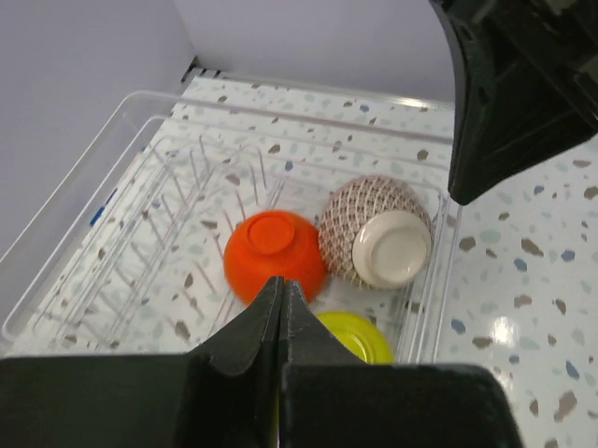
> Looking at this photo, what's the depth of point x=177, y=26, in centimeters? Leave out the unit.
61.0
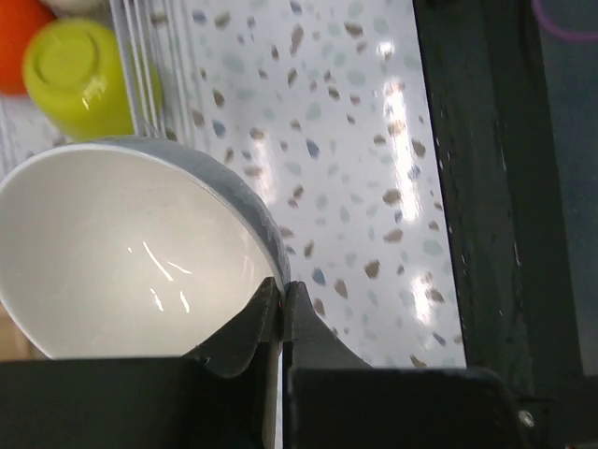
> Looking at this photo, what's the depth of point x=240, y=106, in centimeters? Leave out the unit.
38.6
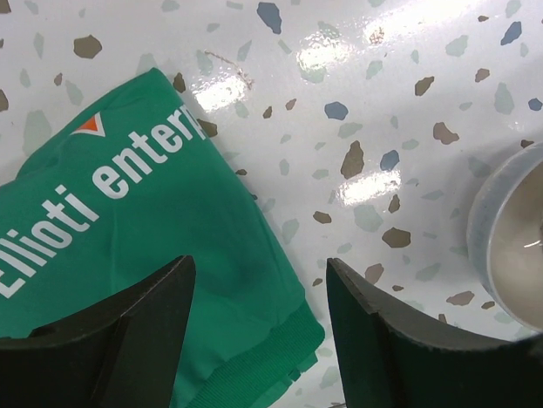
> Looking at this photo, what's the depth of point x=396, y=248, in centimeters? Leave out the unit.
25.2
